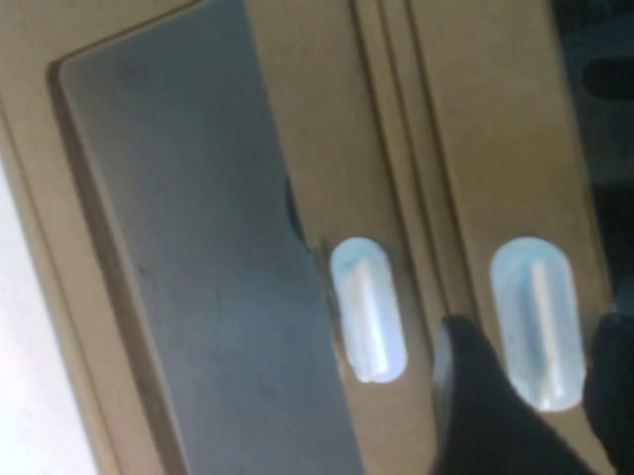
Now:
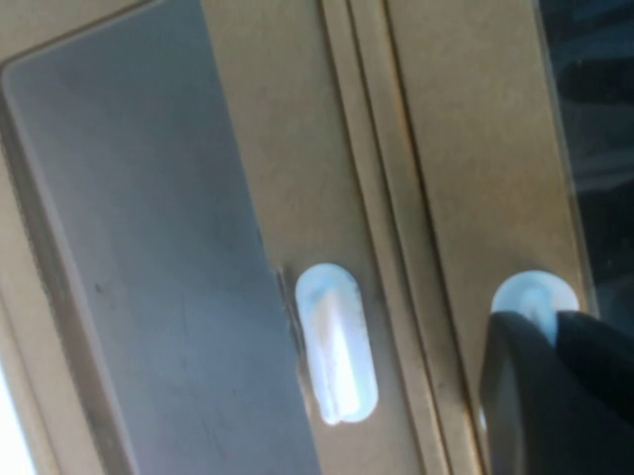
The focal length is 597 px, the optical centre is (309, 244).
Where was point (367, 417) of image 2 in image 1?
[395, 378]
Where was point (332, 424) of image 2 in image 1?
[364, 384]
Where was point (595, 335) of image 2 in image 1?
on the gripper
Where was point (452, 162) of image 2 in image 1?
[473, 144]
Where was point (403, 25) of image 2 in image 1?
[430, 22]
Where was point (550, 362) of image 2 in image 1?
on the gripper
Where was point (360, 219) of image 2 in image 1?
[389, 197]
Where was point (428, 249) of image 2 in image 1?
[452, 223]
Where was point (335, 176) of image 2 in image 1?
[367, 158]
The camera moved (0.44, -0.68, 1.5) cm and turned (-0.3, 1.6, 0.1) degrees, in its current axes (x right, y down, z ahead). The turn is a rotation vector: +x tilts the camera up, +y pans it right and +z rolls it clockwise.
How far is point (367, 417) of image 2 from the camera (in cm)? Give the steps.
Same point in image 1: (395, 378)
Lens distortion: small
With the camera's turn undone = (395, 378) rotated by (0.3, -1.6, -0.1) degrees = (378, 374)
Parallax in y = 374 - 417 = -43 px
Pixels from centre = 374 - 244 = 130 px
Depth = (focal length * move down - pixels from centre * move ahead) / parallax = (597 * (-0.68) - 130 * 1.5) / (-43) = (-405.96 - 195) / (-43) = -600.96 / (-43) = 14.0 cm
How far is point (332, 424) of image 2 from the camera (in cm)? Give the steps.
Same point in image 1: (364, 384)
Lens distortion: small
With the camera's turn undone = (364, 384) rotated by (0.3, -1.6, -0.1) degrees = (347, 380)
Parallax in y = 380 - 424 = -44 px
Pixels from centre = 380 - 244 = 136 px
Depth = (focal length * move down - pixels from centre * move ahead) / parallax = (597 * (-0.68) - 136 * 1.5) / (-44) = (-405.96 - 204) / (-44) = -609.96 / (-44) = 13.9 cm
